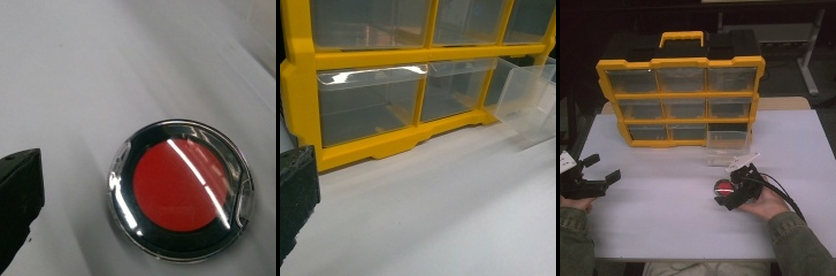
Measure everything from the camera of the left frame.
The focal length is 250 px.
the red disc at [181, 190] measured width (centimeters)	4
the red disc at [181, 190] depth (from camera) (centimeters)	11
